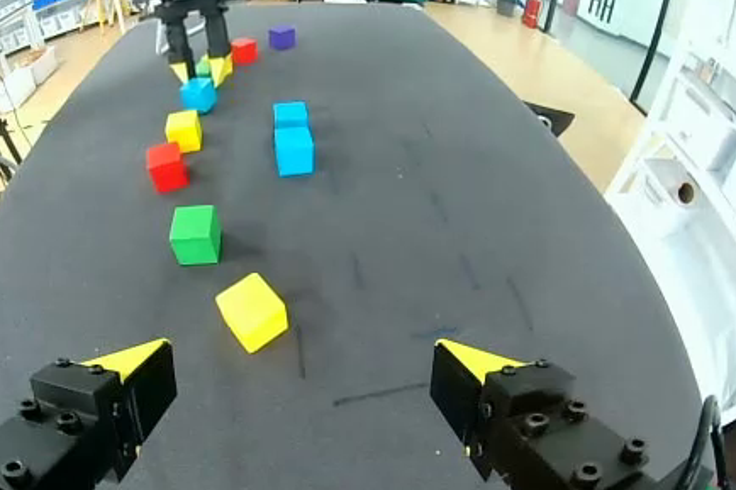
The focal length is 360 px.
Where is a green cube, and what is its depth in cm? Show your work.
Location: (194, 231)
Opposite edges: (195, 207), (195, 263)
Apparent size = 263 − 207 = 56 px
Real size ≈ 3.9 cm
Depth = focal length × real size / apparent size = 360 × 3.9 / 56 = 25.1 cm
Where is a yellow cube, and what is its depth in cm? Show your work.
Location: (250, 307)
Opposite edges: (234, 283), (272, 338)
Apparent size = √((272 − 234)² + (338 − 283)²) = 67 px
Real size ≈ 3.9 cm
Depth = focal length × real size / apparent size = 360 × 3.9 / 67 = 21.0 cm
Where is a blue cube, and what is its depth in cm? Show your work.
Location: (292, 139)
Opposite edges: (294, 128), (294, 175)
Apparent size = 175 − 128 = 47 px
Real size ≈ 4.2 cm
Depth = focal length × real size / apparent size = 360 × 4.2 / 47 = 32.2 cm
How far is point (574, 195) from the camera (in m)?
0.299
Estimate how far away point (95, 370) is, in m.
0.069
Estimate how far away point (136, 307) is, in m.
0.223
